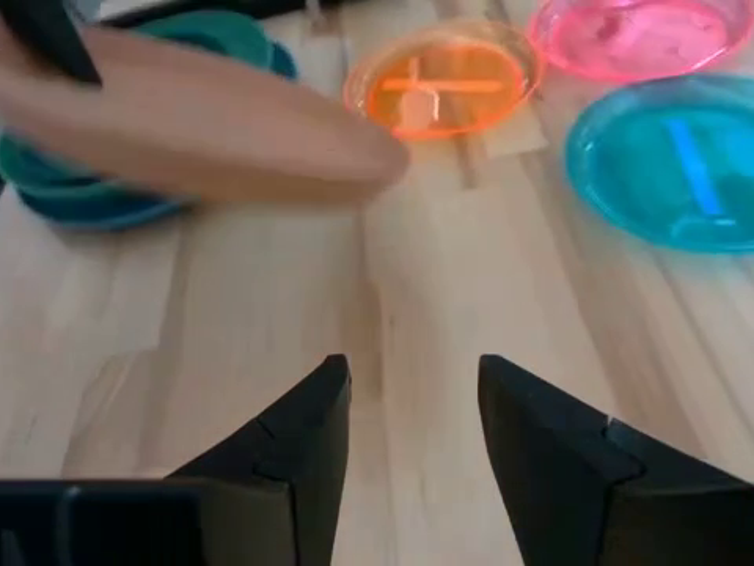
- end effector approach distance the dark teal plate located at (720, 165): 22 cm
- end effector lateral offset to the dark teal plate located at (720, 165): right by 20 cm
